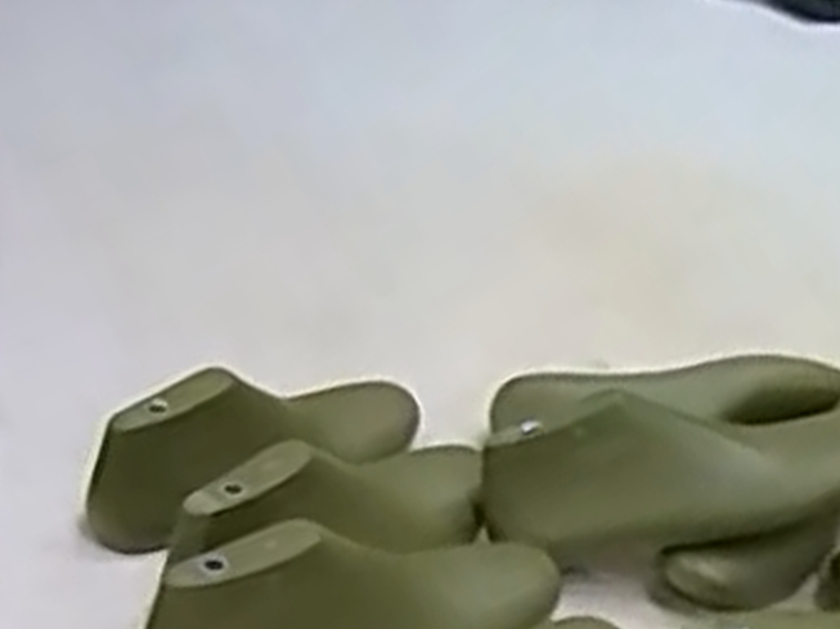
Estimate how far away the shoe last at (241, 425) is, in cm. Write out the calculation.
Edges: (83, 523), (408, 391)
Physical size ≈ 21.8 cm
Size in pixels = √((408 - 83)² + (523 - 391)²) = 351 px
Focal length ≈ 1500 px
Distance = focal length × physical size / size in pixels = 1500 × 21.8 / 351 = 93.2 cm
